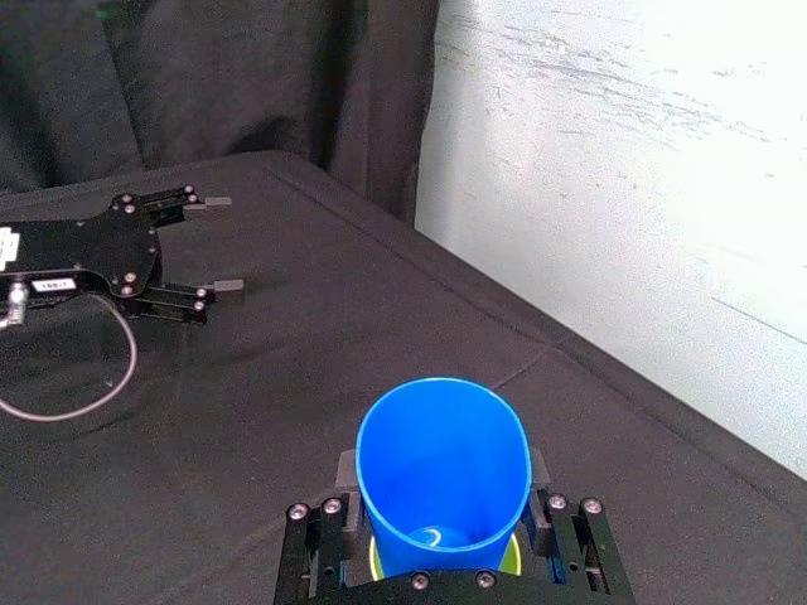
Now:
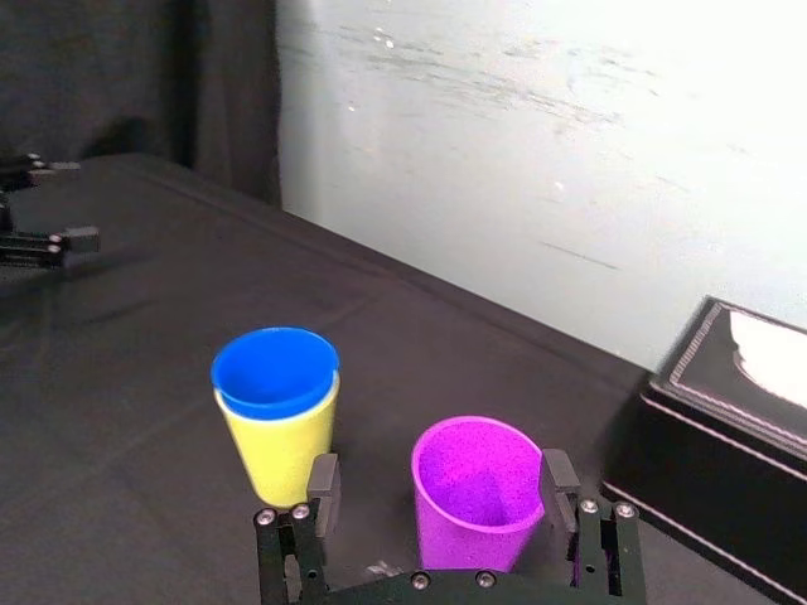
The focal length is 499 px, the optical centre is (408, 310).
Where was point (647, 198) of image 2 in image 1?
out of view
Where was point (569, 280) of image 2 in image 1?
[746, 349]
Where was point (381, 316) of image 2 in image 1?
[536, 399]
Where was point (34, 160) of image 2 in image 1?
[190, 194]
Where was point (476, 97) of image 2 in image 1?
[662, 121]
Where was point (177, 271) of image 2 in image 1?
[313, 305]
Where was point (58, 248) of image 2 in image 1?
[203, 305]
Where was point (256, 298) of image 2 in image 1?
[395, 352]
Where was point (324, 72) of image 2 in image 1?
[479, 74]
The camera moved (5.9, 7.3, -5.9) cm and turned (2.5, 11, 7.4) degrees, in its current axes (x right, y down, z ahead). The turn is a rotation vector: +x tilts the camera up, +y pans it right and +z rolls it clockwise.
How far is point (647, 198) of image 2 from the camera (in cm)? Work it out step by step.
In image 1: out of view, so can't triangulate
Estimated depth ≈ 60.5 cm
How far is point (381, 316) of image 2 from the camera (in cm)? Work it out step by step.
In image 1: (536, 399)
Lens distortion: small
Corrected for the turn = (536, 399) rotated by (-2.5, -11, -7.4) degrees = (450, 408)
Parallax in y = 408 - 316 = 92 px
Pixels from centre = 408 - 310 = 98 px
Depth = (focal length × move down - pixels from centre × move ahead) / parallax = (499 × 7.3 - 98 × (-5.9)) / 92 = (3642.7 - (-578.2)) / 92 = 4220.9 / 92 = 45.9 cm
